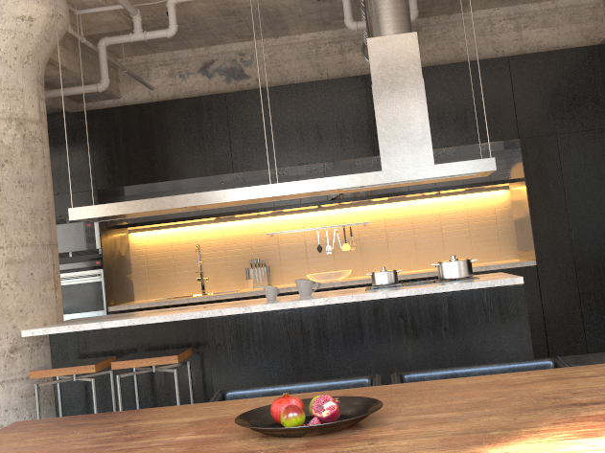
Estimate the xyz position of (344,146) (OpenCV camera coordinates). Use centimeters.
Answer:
(43, -82, 863)

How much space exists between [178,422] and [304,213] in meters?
6.89

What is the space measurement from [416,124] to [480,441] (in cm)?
422

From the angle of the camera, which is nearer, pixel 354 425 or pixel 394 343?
pixel 354 425

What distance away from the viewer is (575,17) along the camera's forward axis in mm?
9467

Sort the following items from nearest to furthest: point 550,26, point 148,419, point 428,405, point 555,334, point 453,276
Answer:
point 428,405 < point 148,419 < point 453,276 < point 555,334 < point 550,26

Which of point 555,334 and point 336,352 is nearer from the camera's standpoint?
point 336,352

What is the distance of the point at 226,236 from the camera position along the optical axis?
9.73m

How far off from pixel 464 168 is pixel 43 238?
10.4 ft

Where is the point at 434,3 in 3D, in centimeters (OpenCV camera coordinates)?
(143, -241, 907)

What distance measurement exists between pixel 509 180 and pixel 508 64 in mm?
1284

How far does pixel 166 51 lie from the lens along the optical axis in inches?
387

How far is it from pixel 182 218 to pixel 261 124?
147cm

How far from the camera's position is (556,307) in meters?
8.41

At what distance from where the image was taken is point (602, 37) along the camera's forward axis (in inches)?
372

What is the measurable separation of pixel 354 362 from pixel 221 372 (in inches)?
35.9

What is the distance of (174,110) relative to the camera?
880 cm

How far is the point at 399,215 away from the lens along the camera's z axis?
957cm

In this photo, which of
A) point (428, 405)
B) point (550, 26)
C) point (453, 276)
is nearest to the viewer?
point (428, 405)

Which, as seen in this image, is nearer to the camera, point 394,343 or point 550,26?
point 394,343

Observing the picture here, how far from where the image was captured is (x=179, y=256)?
978cm

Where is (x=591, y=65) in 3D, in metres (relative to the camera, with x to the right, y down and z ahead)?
(2.88, -1.61, 8.43)

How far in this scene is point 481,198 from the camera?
950 cm
